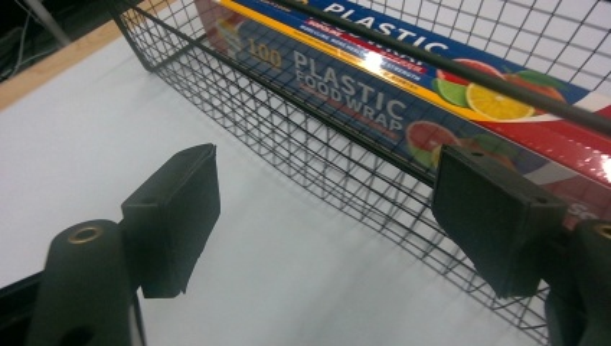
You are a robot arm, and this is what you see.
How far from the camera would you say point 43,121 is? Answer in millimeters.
261 millimeters.
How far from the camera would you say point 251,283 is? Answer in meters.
0.18 meters.
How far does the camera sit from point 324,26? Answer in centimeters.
20 centimeters.
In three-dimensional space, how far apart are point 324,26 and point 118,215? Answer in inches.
7 inches.
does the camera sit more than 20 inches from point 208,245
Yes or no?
No.
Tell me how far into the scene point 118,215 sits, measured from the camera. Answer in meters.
0.21 meters.
